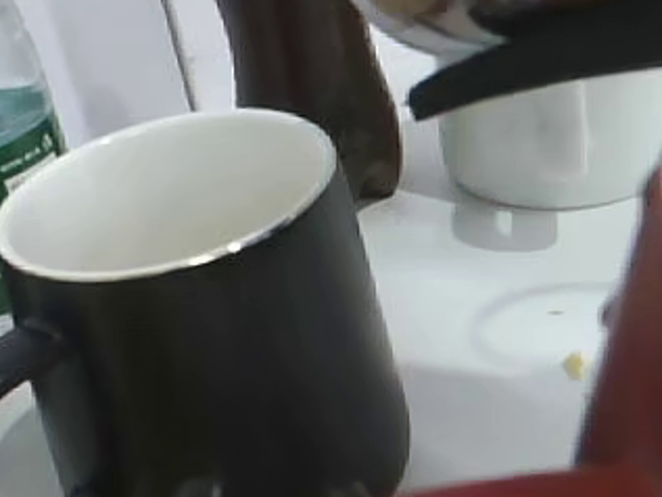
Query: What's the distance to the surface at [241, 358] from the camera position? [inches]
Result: 8.0 in.
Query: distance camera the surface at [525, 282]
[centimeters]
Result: 31.5 cm.
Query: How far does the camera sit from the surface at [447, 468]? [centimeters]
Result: 25.3 cm.
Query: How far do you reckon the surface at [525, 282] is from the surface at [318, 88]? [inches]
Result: 3.6 in.
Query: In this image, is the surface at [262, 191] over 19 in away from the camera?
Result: No.
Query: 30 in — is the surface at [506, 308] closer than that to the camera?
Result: Yes.
